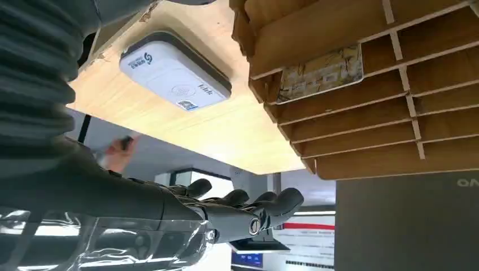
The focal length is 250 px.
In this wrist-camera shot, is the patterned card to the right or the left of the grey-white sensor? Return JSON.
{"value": "right"}

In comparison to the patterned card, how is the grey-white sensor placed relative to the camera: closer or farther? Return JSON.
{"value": "farther"}

